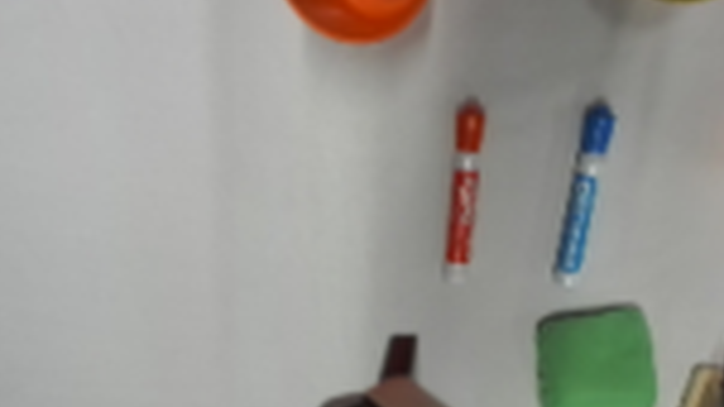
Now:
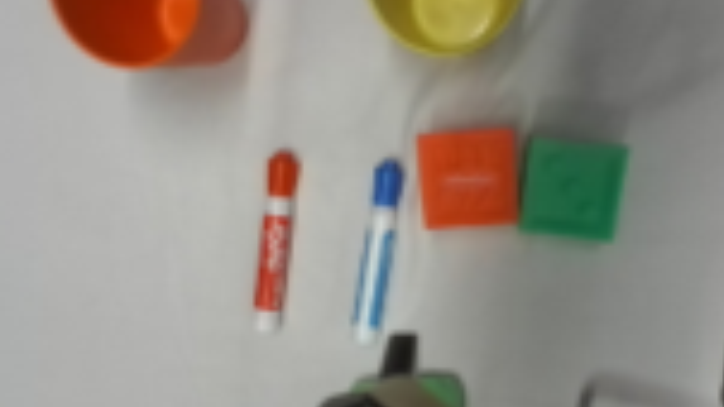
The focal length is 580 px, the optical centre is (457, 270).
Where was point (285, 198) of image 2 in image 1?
[475, 152]
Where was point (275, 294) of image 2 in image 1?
[468, 247]
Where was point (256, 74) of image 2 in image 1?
[438, 23]
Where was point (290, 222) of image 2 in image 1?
[481, 175]
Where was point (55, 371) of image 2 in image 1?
[249, 340]
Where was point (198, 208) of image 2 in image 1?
[383, 169]
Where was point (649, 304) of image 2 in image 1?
out of view
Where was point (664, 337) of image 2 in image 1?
out of view
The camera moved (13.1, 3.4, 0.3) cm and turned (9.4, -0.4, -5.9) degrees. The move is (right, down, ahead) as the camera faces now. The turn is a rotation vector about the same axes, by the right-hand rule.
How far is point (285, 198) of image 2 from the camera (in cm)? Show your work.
Match in image 1: (475, 152)
Lens distortion: small
Corrected for the turn = (475, 152) rotated by (-9.4, 0.4, 5.9) degrees = (486, 251)
Shift in x = 486 - 285 = 201 px
Pixels from centre = 486 - 457 = 29 px
Depth = (focal length × move right - pixels from centre × move ahead) / shift = (580 × 13.1 - 29 × 0.3) / 201 = (7598 - 8.7) / 201 = 7589.3 / 201 = 37.8 cm
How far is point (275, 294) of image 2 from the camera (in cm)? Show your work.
Match in image 1: (468, 247)
Lens distortion: small
Corrected for the turn = (468, 247) rotated by (-9.4, 0.4, 5.9) degrees = (470, 344)
Shift in x = 470 - 275 = 195 px
Pixels from centre = 470 - 457 = 13 px
Depth = (focal length × move right - pixels from centre × move ahead) / shift = (580 × 13.1 - 13 × 0.3) / 195 = (7598 - 3.9) / 195 = 7594.1 / 195 = 38.9 cm
